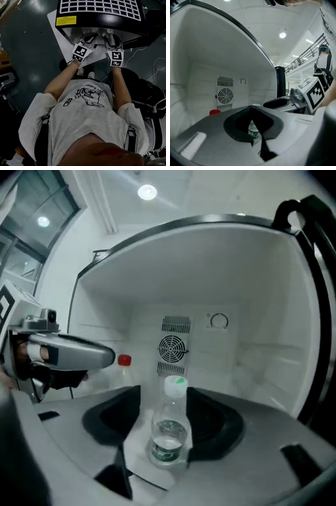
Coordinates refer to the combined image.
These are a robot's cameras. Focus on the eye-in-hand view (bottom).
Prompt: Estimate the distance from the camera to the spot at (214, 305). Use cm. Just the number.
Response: 24.6

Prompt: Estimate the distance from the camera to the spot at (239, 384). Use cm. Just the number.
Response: 18.5

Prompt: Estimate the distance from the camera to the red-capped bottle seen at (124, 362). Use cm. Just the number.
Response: 20.9

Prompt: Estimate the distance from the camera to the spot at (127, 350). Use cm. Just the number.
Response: 35.7

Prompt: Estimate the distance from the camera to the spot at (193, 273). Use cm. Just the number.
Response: 14.8

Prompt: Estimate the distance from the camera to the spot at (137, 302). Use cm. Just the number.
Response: 30.5

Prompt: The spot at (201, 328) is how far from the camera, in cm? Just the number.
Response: 26.3

